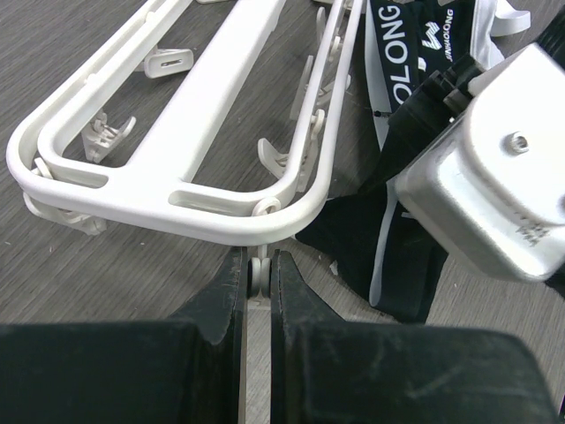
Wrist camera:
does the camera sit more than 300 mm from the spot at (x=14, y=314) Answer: No
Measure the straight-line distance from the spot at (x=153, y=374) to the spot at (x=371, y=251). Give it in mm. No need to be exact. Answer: 235 mm
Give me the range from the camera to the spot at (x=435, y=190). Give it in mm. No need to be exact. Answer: 104 mm
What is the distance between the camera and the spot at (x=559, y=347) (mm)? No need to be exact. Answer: 296 mm
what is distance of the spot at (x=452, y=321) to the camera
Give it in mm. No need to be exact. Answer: 280 mm
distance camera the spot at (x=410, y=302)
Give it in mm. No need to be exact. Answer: 258 mm
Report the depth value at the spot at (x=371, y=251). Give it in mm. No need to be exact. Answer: 255 mm
